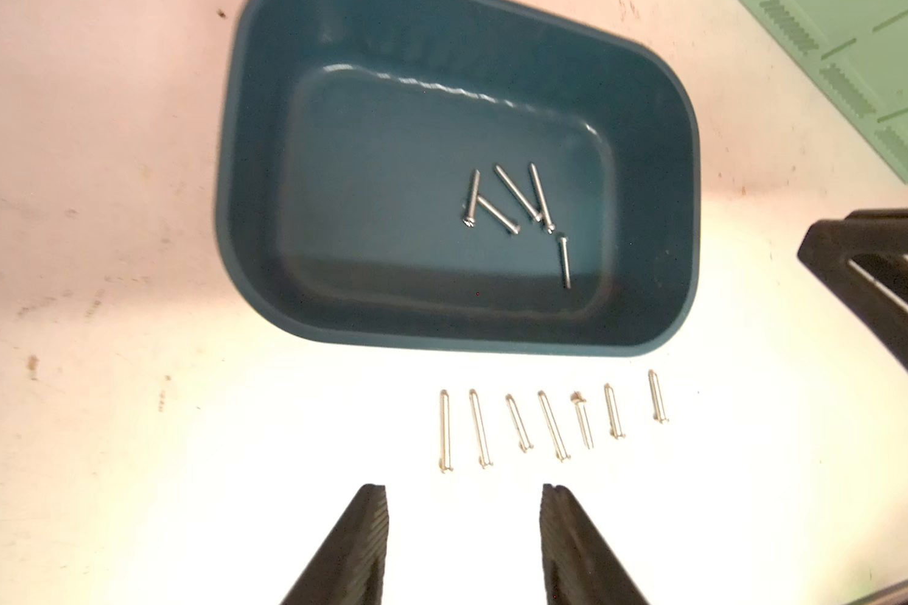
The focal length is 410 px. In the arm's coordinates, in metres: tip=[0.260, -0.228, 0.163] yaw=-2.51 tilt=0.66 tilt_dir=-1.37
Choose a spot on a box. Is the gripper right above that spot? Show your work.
Box: pixel (266, 173)
Where the gripper would land: (380, 402)
Error right in the picture ≈ -0.063 m
Error up in the picture ≈ 0.115 m
Picture right, in the arm's axes = (cos(yaw), sin(yaw)) = (cos(-2.51), sin(-2.51)) = (-0.807, -0.590)
Picture up, in the arm's axes = (-sin(yaw), cos(yaw)) = (0.590, -0.807)
Move = error right × picture right + error up × picture up = -0.063 × (-0.807, -0.590) + 0.115 × (0.590, -0.807) = (0.119, -0.056) m
Goal = tip + move = (0.260, -0.228) + (0.119, -0.056) = (0.379, -0.284) m
Distance to move = √(0.119² + (-0.056)²) = 0.132 m
Lined up (within 0.02 m)? 0.132 ≥ 0.02, so no
